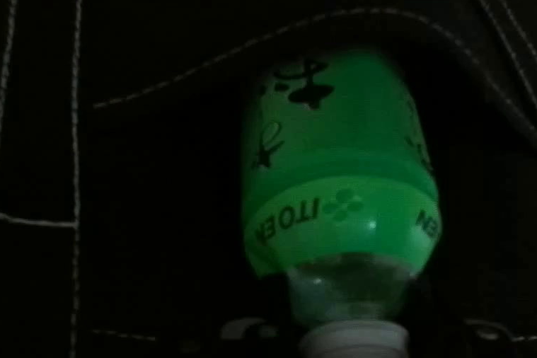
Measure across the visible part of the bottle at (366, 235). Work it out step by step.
Physical span ≈ 5.9 cm
Edges: (246, 249), (440, 227)
Span in the image = √((440 - 246)² + (249 - 227)²) = 195 px
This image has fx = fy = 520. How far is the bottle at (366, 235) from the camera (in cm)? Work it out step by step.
Depth = focal length × physical span / span in the image = 520 × 5.9 / 195 = 15.7 cm
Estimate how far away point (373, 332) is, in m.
0.136
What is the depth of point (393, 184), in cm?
15.2
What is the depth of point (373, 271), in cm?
14.6
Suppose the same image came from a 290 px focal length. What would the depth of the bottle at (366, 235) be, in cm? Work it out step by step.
Depth = focal length × physical span / span in the image = 290 × 5.9 / 195 = 8.8 cm
